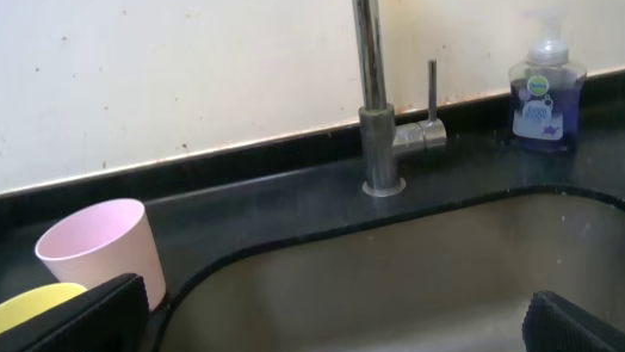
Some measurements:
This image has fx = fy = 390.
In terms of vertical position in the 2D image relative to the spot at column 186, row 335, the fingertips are further up.
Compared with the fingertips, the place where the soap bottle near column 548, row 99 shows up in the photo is higher.
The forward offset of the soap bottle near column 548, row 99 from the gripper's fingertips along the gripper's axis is 25.1 cm.
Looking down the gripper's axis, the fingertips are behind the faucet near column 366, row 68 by 22.7 cm.
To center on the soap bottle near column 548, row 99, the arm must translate right.
